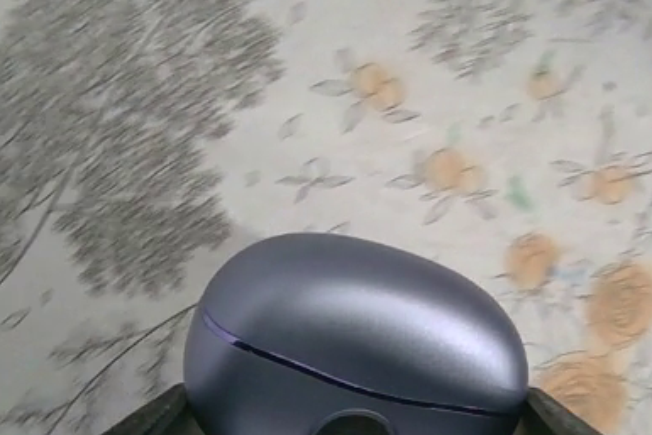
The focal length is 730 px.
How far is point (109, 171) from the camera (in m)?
0.21
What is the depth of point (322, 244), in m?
0.13
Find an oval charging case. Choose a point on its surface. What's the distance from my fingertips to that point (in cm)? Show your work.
Where the fingertips would meet: pixel (356, 404), depth ≈ 14.9 cm
Oval charging case: pixel (356, 364), depth ≈ 12.1 cm
Ahead = object depth - fingertip depth = 12.1 - 14.9 = -2.8 cm
Right of the fingertips ≈ 0.0 cm
Down from the fingertips ≈ -1.0 cm
Straight-line distance = √(ahead² + right² + down²) = √((-2.8)² + 0.0² + (-1.0)²) = 3.0 cm
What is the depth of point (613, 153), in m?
0.25
